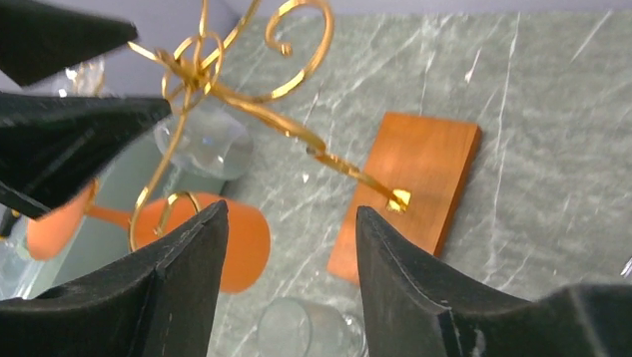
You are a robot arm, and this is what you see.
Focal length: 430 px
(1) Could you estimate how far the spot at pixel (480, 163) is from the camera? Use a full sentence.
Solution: Along the camera's viewing axis, the spot at pixel (480, 163) is 18.9 in out.
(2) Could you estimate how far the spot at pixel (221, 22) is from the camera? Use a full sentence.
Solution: Along the camera's viewing axis, the spot at pixel (221, 22) is 33.8 in out.
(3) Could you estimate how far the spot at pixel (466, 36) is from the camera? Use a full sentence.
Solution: Along the camera's viewing axis, the spot at pixel (466, 36) is 21.4 in out.
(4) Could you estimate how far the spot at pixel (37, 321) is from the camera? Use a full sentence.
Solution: Along the camera's viewing axis, the spot at pixel (37, 321) is 1.8 in out.
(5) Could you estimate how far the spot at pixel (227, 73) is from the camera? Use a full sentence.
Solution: Along the camera's viewing axis, the spot at pixel (227, 73) is 31.9 in out.
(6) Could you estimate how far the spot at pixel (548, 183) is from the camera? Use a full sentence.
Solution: Along the camera's viewing axis, the spot at pixel (548, 183) is 17.1 in out.
